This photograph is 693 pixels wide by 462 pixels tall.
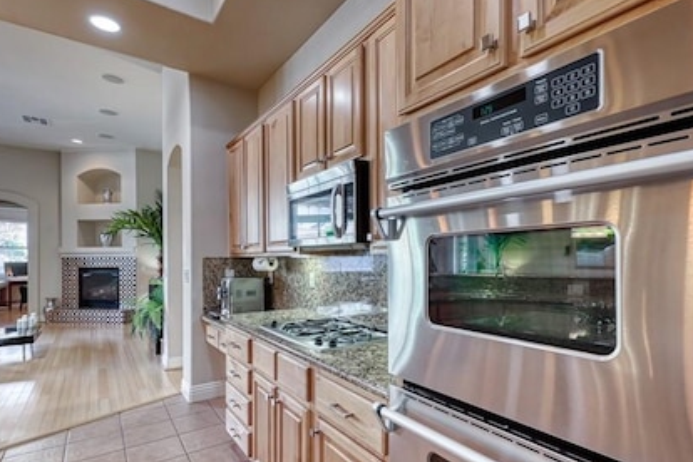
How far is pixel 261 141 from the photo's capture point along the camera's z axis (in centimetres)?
295

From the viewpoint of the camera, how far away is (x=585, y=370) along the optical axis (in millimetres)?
673

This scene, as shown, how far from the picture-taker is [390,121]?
1.70m

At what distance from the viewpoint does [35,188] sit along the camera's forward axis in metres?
8.16

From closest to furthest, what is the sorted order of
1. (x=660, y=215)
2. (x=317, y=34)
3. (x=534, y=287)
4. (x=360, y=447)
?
(x=660, y=215), (x=534, y=287), (x=360, y=447), (x=317, y=34)

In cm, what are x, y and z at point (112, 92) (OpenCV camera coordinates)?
(-298, -175, 545)

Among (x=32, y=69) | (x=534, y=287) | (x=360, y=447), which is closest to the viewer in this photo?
(x=534, y=287)

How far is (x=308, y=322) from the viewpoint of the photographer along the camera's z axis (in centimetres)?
234

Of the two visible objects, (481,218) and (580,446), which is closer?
(580,446)

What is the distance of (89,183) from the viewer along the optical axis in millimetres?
8771

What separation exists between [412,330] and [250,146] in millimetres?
2451

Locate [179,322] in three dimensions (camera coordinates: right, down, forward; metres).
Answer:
(-1.80, 1.01, 4.39)

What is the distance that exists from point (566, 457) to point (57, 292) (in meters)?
9.51

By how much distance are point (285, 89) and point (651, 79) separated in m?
3.20

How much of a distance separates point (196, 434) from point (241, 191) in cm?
188

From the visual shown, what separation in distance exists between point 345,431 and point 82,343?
6.19 m

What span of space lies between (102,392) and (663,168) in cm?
465

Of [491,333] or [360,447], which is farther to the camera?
[360,447]

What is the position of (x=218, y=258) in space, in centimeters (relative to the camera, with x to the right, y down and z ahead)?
(-116, 27, 373)

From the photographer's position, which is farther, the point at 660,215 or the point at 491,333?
the point at 491,333

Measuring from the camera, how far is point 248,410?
224 cm

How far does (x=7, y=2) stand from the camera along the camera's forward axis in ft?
8.82

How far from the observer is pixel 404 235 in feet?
3.63
